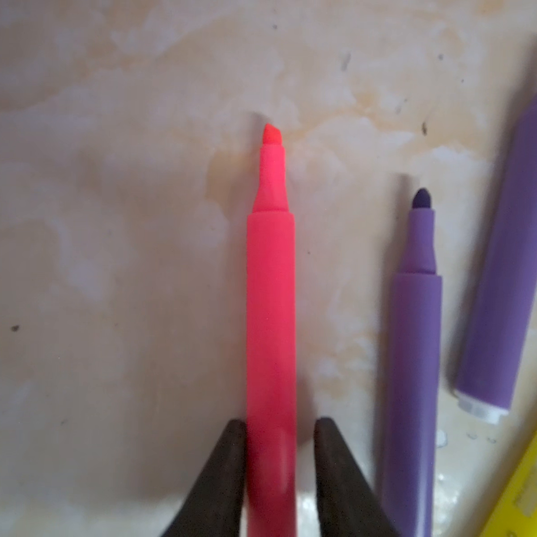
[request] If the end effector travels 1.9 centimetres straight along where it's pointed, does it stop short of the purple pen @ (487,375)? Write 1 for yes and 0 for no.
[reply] 0
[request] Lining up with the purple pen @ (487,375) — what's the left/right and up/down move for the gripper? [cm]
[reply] 7 centimetres right and 2 centimetres up
